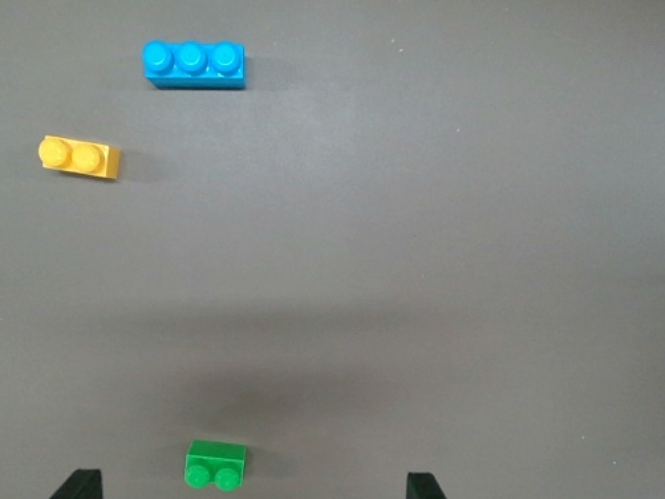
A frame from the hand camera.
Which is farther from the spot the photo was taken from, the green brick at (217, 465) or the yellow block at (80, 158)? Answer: green brick
